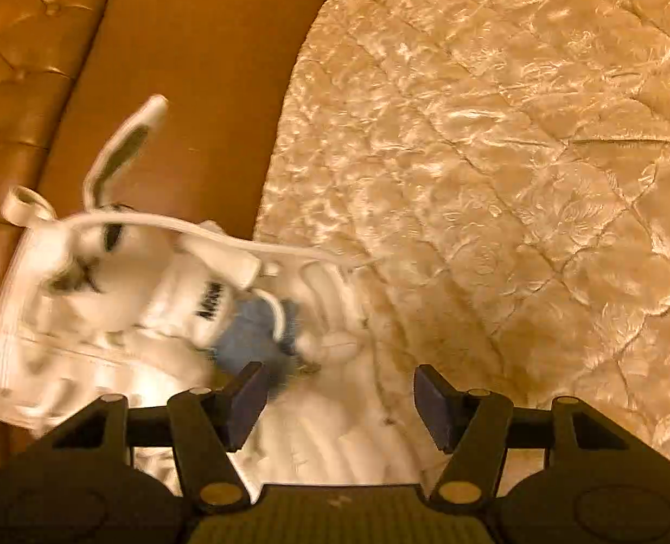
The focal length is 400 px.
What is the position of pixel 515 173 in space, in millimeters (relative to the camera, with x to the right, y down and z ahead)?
(91, -51, 189)

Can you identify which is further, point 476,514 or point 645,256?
point 645,256

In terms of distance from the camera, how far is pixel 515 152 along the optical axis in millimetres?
190

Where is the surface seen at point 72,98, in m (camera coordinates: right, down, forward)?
(-0.312, -0.211, 0.379)

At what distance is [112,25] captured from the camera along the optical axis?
37.9 centimetres

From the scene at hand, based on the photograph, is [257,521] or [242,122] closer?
[257,521]

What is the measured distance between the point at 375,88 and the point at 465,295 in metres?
0.185

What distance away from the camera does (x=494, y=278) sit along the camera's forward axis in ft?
0.627

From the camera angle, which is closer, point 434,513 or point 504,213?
point 434,513

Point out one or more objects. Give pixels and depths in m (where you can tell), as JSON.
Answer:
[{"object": "shiny quilted cover", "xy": [556, 165], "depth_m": 0.170}, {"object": "plush rabbit", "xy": [122, 317]}]

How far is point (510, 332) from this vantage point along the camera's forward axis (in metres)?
0.178

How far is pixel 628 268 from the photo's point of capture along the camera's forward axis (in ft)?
0.444

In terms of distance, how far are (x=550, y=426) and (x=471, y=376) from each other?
0.116 meters

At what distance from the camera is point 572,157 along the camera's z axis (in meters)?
0.163

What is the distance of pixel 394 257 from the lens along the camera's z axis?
24.7cm

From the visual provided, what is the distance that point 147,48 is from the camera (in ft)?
1.240

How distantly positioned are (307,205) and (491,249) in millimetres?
178

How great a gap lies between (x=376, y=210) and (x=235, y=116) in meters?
0.222
